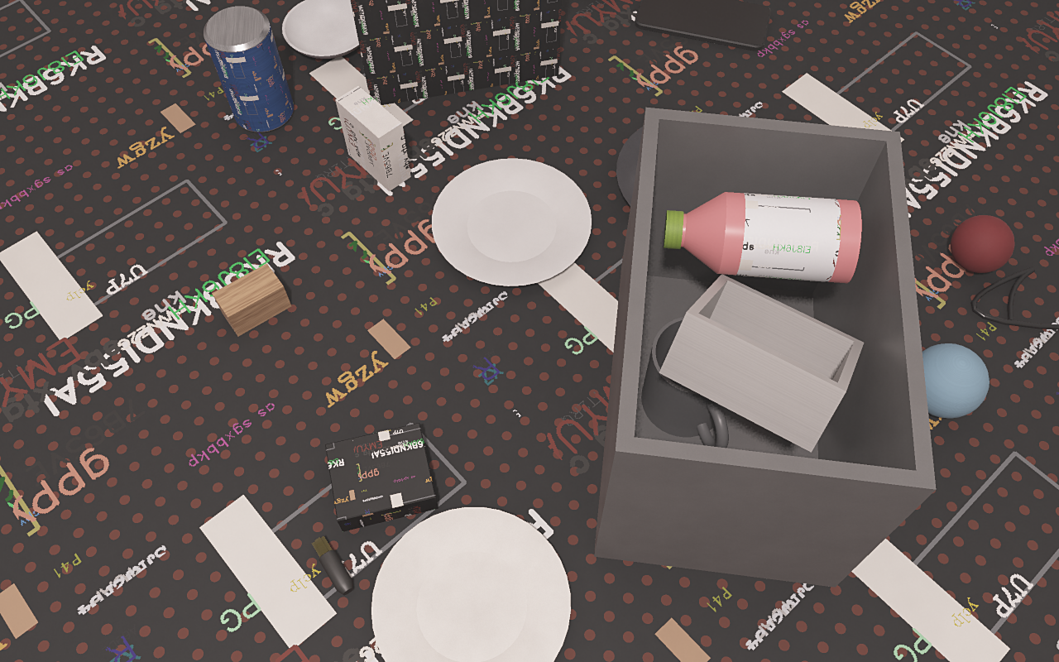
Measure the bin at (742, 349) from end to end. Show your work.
Physical size ≈ 11.8 cm
Edges: (683, 320), (841, 399)
Apparent size = √((841 - 683)² + (399 - 320)²) = 177 px
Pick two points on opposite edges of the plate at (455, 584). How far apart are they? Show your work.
Physical size ≈ 15.6 cm
Edges: (375, 584), (567, 584)
Apparent size = 567 - 375 = 192 px
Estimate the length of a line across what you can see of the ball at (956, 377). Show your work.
Physical size ≈ 6.4 cm
Edges: (953, 343), (960, 416)
Apparent size = √((960 - 953)² + (416 - 343)²) = 73 px
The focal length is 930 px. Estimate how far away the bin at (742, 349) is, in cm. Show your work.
Depth = focal length × physical size / apparent size = 930 × 11.8 / 177 = 62.0 cm
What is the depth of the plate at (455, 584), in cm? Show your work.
Depth = focal length × physical size / apparent size = 930 × 15.6 / 192 = 75.6 cm
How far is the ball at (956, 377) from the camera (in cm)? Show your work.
Depth = focal length × physical size / apparent size = 930 × 6.4 / 73 = 81.5 cm
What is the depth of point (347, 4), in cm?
110.4
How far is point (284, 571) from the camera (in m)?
0.772
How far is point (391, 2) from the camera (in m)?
0.929
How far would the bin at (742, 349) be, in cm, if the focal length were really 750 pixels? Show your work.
Depth = focal length × physical size / apparent size = 750 × 11.8 / 177 = 50.0 cm
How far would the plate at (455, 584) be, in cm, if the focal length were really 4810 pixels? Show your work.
Depth = focal length × physical size / apparent size = 4810 × 15.6 / 192 = 390.8 cm
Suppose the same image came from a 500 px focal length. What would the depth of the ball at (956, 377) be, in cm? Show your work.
Depth = focal length × physical size / apparent size = 500 × 6.4 / 73 = 43.8 cm
